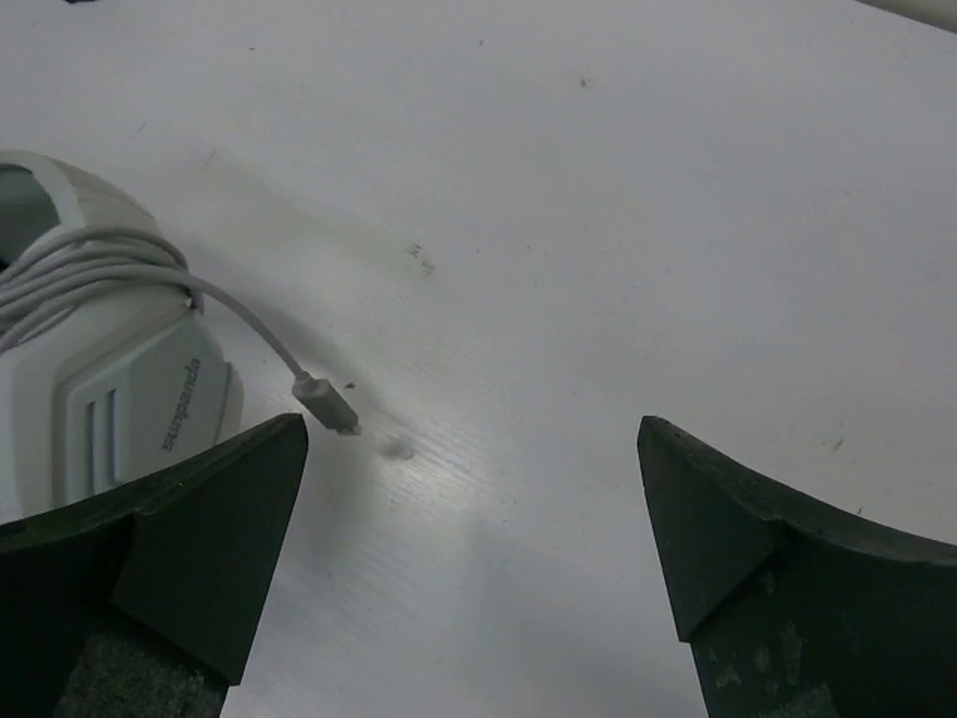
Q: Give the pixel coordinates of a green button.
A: This photo doesn't show any green button.
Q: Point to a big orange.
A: This photo doesn't show any big orange.
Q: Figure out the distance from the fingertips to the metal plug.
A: 7.1 in
